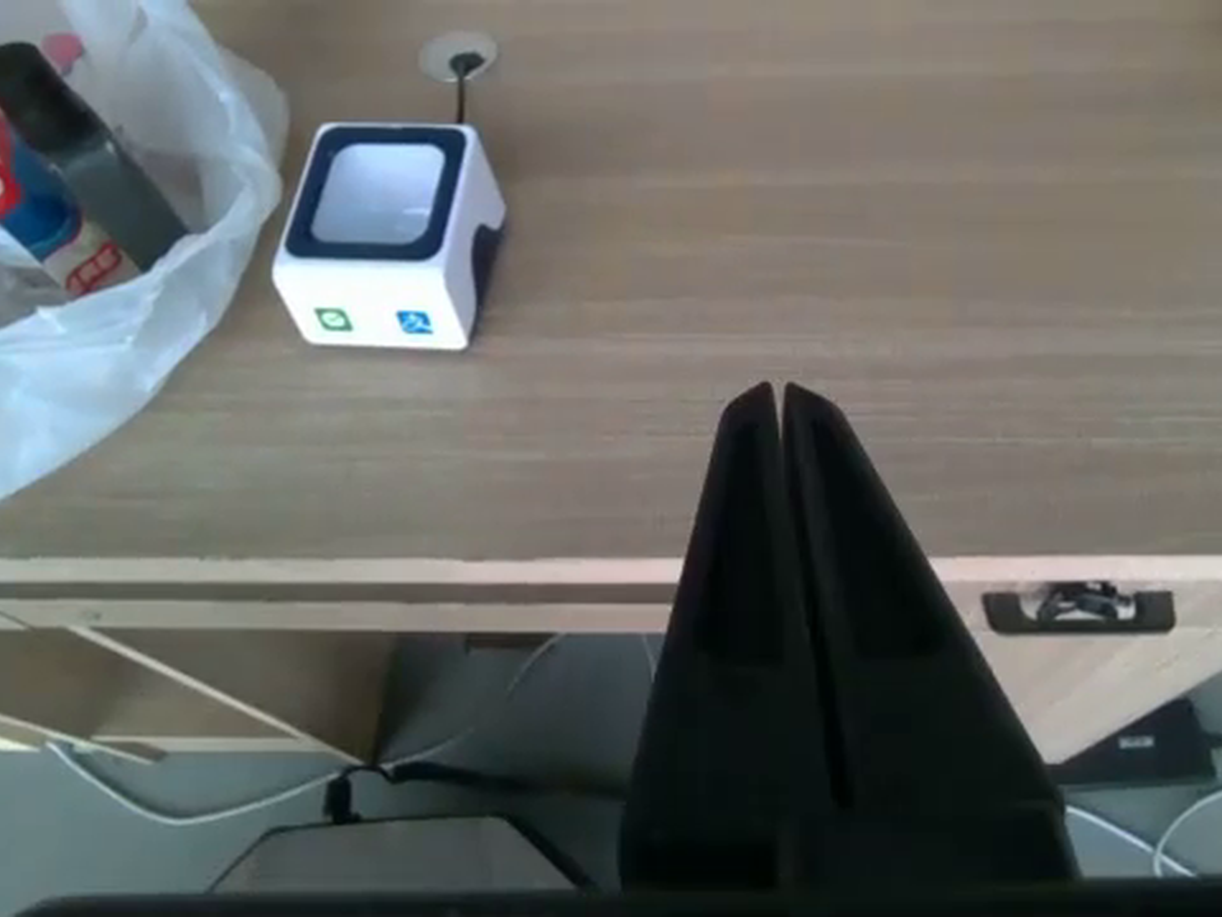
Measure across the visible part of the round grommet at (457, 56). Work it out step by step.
Physical size ~ 5.0 cm
Endpoints: (421, 56), (495, 56)
Size in pixels = 495 - 421 = 74 px
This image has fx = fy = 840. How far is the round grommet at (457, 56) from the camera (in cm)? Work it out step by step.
Distance = focal length * physical size / size in pixels = 840 * 5.0 / 74 = 56.8 cm
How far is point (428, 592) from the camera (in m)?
0.429
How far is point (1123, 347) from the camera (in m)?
0.432
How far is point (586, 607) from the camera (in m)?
0.446
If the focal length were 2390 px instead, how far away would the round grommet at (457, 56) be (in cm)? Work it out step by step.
Distance = focal length * physical size / size in pixels = 2390 * 5.0 / 74 = 161.5 cm
